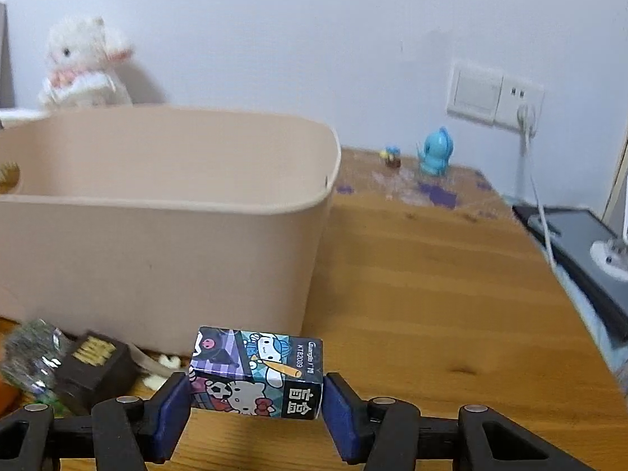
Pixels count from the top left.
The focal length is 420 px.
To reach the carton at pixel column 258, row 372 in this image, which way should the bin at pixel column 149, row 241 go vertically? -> down
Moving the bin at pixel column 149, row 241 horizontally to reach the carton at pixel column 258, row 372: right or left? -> right
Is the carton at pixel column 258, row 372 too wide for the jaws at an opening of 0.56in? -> yes
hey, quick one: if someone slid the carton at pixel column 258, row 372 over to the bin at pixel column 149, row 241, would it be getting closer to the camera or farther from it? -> farther
